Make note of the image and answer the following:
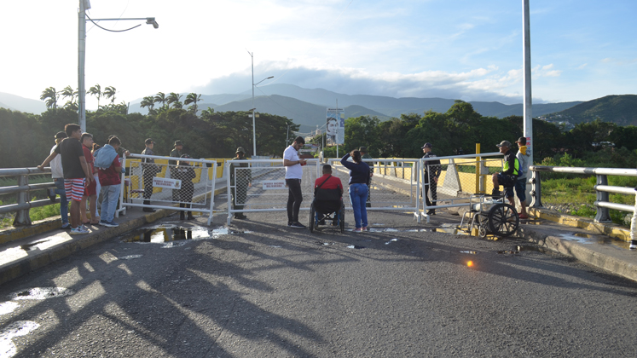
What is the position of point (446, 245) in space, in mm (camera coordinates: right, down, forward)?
(2111, 1105, 6594)

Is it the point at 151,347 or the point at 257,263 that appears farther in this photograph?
the point at 257,263

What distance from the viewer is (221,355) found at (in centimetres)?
284

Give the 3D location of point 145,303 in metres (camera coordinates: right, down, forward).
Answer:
(-1.70, 1.23, 3.93)

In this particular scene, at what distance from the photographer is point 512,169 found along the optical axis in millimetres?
8219

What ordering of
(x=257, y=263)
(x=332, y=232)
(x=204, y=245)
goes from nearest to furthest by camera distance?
(x=257, y=263) → (x=204, y=245) → (x=332, y=232)

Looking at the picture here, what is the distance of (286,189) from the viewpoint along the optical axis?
9.60 m

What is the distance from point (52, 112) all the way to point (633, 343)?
209 feet

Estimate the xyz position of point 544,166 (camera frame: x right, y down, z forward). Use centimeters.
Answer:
(510, -28, 902)

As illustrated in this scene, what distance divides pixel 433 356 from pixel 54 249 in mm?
5582

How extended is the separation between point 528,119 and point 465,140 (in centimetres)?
7396

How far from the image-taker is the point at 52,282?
474 cm

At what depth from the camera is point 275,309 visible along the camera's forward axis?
3.73m

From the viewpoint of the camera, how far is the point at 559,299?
158 inches

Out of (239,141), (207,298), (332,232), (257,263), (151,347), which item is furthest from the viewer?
(239,141)

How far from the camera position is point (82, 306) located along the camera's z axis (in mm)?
3885

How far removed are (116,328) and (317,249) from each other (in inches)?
137

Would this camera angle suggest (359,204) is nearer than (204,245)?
No

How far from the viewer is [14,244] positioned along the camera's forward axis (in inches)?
247

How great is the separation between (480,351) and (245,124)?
74.9 metres

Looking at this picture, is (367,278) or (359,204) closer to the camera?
(367,278)

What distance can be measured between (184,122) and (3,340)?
223 feet

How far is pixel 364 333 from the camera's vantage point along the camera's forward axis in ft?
10.5
